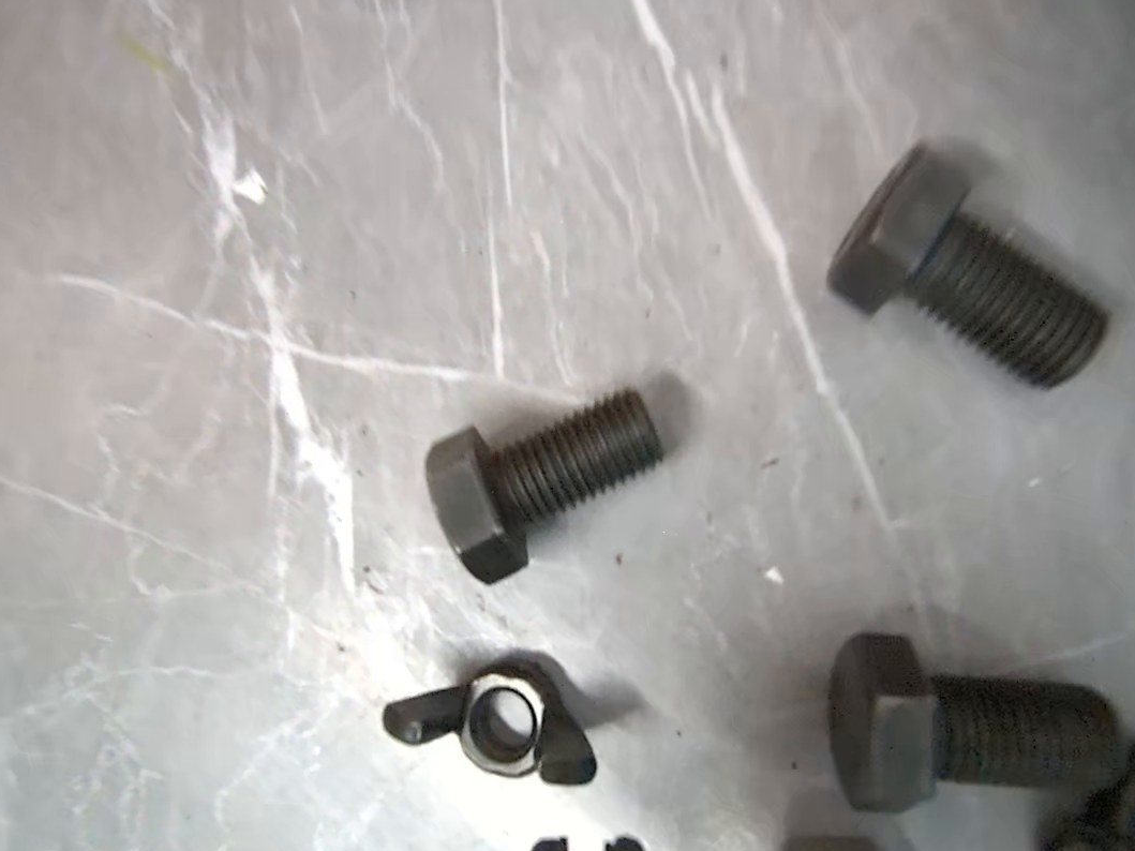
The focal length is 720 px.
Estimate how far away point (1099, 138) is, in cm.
12.5
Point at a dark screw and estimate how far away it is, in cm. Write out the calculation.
Location: (922, 251)
Opposite edges: (864, 209), (1091, 356)
Apparent span = sqrt((1091 - 864)^2 + (356 - 209)^2) = 270 px
Actual span: about 4.2 cm
Distance from the camera = focal length * actual span / apparent span = 720 * 4.2 / 270 = 11.2 cm
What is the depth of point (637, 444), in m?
0.127
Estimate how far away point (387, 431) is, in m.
0.153
